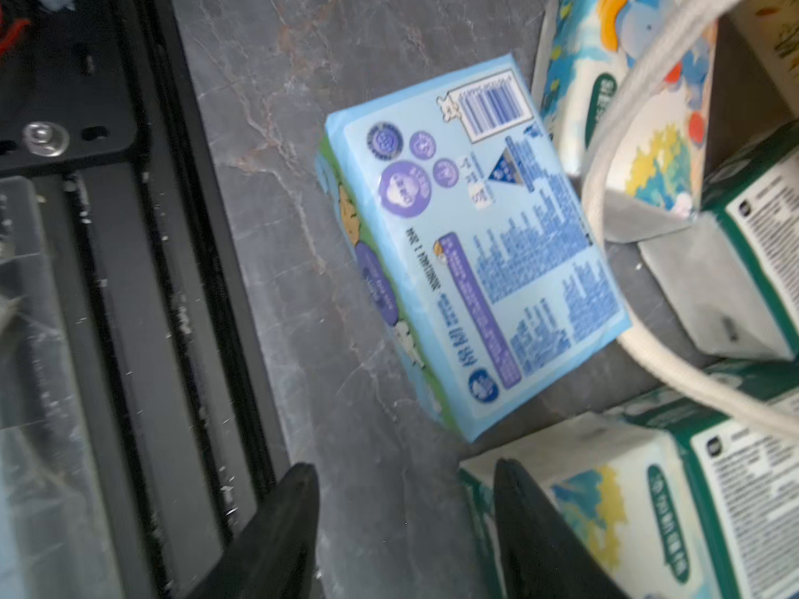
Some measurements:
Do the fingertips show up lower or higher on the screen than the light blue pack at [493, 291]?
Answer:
lower
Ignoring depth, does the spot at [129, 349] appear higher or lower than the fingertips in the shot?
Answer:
higher
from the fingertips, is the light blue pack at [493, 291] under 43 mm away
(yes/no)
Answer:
no
